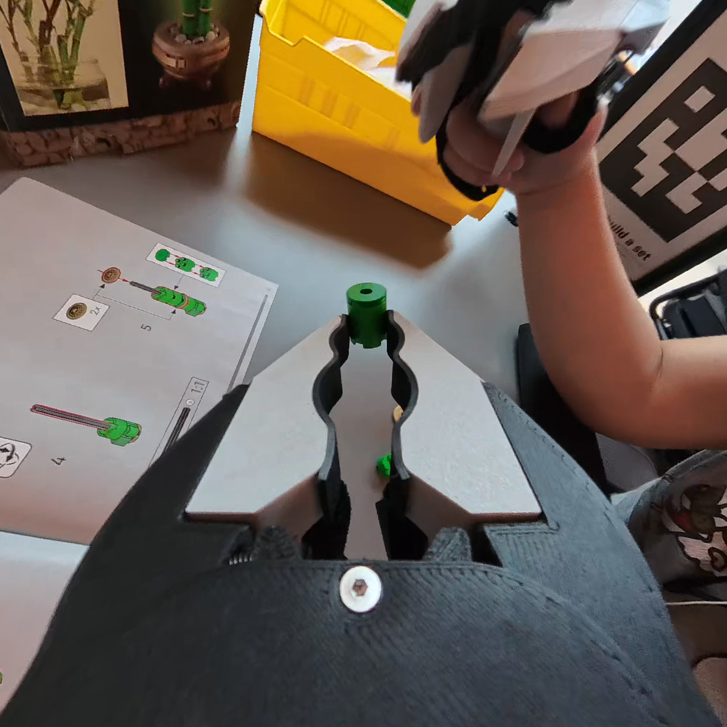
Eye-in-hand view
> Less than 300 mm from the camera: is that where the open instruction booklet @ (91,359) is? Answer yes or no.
yes
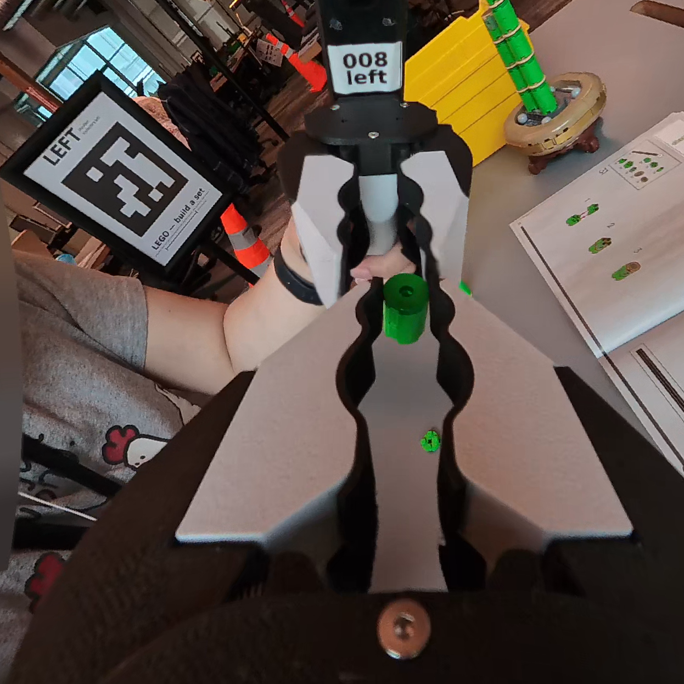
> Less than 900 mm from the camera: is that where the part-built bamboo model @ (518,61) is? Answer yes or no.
yes
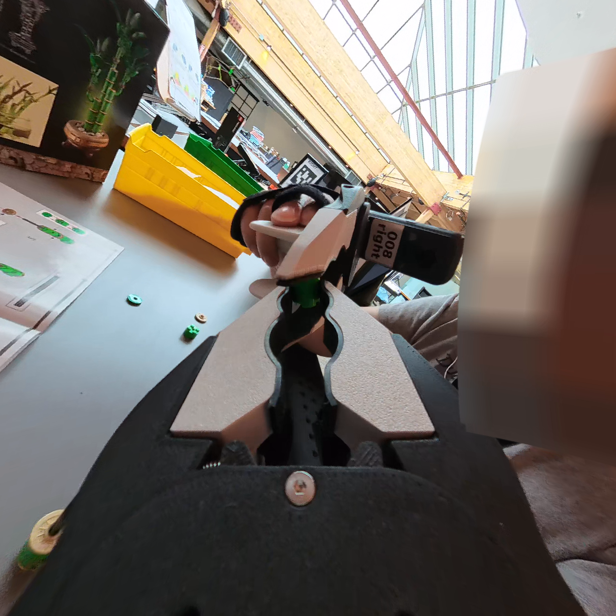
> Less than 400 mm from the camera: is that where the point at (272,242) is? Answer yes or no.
yes
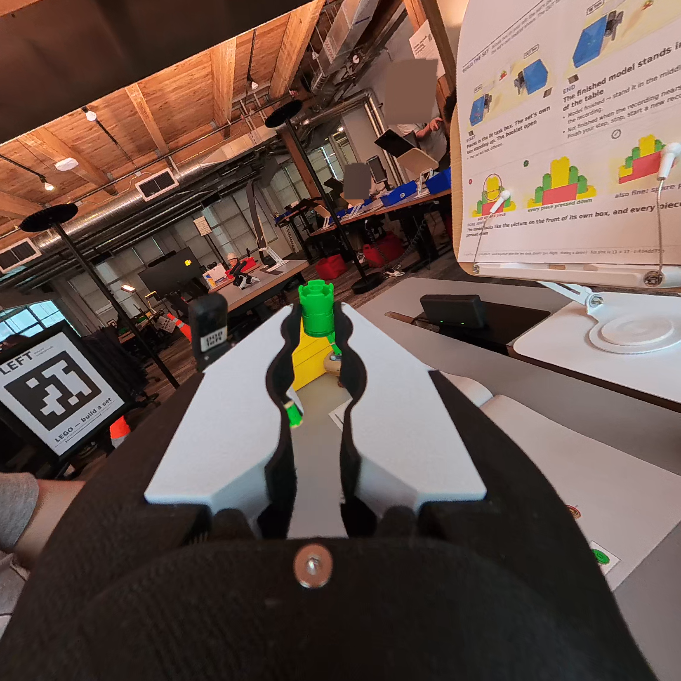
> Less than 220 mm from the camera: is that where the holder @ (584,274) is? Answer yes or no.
no
